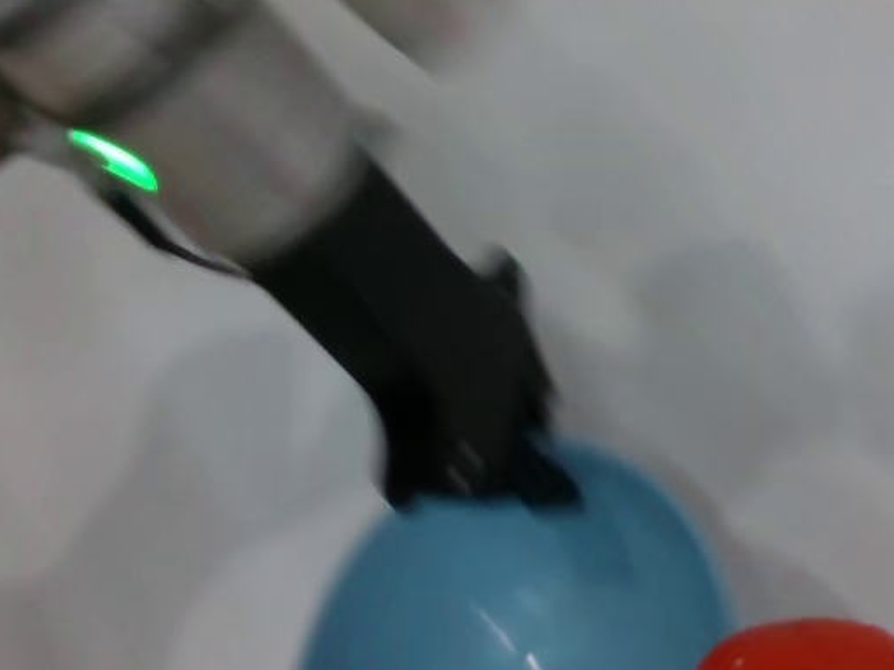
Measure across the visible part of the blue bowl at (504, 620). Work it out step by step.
True size ~ 13.4 cm
Opposite edges: (335, 588), (723, 588)
Size in the image = 723 - 335 = 388 px
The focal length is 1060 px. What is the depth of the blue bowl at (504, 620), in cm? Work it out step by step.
Distance from the camera = focal length * true size / size in the image = 1060 * 13.4 / 388 = 36.6 cm
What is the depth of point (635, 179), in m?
0.51
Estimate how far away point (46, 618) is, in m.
0.46
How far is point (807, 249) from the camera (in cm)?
46.1
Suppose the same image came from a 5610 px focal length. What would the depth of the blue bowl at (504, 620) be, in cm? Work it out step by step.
Distance from the camera = focal length * true size / size in the image = 5610 * 13.4 / 388 = 193.7 cm
